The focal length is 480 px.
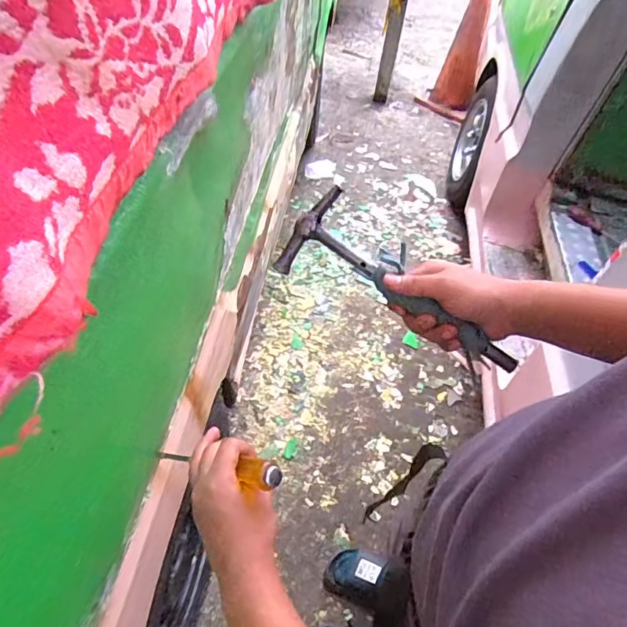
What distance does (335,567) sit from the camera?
1.171 m

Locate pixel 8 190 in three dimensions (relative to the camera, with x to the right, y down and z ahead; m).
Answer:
(-0.162, -0.065, 0.257)

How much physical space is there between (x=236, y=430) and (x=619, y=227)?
3.886 feet

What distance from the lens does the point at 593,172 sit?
4.581 ft

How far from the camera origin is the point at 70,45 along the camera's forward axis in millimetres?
311

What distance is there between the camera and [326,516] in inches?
49.10

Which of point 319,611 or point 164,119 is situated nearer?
point 164,119

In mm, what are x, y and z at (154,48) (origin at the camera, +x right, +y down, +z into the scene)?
(-131, -218, 396)

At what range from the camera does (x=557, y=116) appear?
4.332 feet

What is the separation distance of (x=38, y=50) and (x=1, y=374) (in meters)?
0.194

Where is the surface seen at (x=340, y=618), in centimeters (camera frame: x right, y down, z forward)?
(6.3, 71.4, 112.9)

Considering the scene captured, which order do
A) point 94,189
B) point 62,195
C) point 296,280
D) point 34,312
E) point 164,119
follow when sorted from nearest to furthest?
point 34,312 < point 62,195 < point 94,189 < point 164,119 < point 296,280

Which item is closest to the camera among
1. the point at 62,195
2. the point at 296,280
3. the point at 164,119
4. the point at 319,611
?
the point at 62,195

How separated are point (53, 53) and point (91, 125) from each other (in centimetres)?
4.5

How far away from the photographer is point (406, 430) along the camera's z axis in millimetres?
1425

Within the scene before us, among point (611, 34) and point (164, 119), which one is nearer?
point (164, 119)

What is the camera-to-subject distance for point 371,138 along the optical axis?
224.9cm

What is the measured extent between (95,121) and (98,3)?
83 millimetres

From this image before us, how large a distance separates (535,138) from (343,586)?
1287mm

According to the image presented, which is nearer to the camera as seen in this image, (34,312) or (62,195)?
(34,312)

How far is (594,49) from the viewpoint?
4.121 feet

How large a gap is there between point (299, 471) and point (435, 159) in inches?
61.28

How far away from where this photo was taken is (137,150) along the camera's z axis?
14.92 inches
